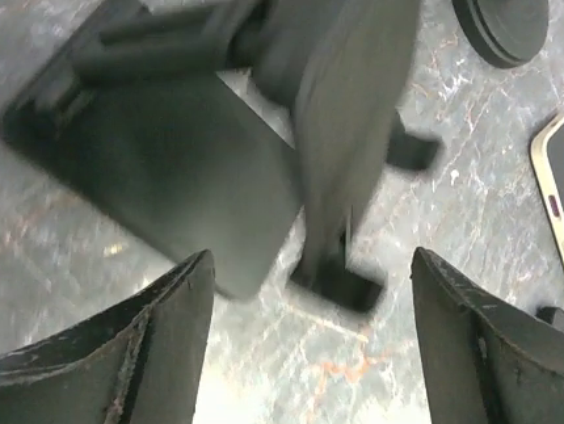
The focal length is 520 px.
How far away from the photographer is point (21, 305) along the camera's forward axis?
0.566 feet

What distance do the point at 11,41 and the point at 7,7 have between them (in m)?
0.011

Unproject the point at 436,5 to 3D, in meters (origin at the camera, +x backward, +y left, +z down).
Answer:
(-0.315, -0.098, -0.131)

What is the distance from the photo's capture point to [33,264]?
175 mm

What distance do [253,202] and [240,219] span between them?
1.0 centimetres

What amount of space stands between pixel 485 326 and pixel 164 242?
0.140m

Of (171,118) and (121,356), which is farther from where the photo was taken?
(171,118)

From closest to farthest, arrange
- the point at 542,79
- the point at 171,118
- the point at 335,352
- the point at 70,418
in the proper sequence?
the point at 70,418 < the point at 171,118 < the point at 335,352 < the point at 542,79

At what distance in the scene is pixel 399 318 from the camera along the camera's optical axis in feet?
0.920

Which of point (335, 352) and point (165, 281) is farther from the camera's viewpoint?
point (335, 352)

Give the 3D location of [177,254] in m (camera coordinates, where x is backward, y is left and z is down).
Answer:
(-0.205, 0.040, 0.016)

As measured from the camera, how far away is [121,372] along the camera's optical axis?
82 mm

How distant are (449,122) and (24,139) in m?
0.241

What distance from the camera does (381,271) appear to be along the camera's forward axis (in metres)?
0.274

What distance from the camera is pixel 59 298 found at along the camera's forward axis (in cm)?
17.9

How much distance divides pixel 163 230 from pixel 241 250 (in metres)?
0.037

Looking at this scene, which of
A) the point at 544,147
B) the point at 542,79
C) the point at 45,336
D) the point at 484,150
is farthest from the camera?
the point at 542,79

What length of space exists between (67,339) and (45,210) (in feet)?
0.335

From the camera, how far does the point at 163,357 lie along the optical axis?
10.2 centimetres

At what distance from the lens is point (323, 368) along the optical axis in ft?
0.811

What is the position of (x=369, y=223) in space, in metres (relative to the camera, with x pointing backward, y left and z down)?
(-0.269, -0.046, 0.006)

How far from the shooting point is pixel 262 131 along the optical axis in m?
0.231

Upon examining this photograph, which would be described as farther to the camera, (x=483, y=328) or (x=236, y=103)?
(x=236, y=103)
